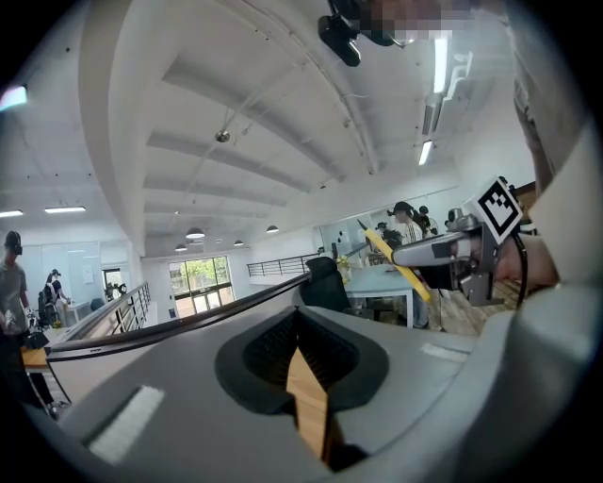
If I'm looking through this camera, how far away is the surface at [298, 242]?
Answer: about 20.7 feet
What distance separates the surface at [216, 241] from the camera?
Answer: about 20.8 feet
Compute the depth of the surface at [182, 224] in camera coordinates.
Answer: about 16.8 feet
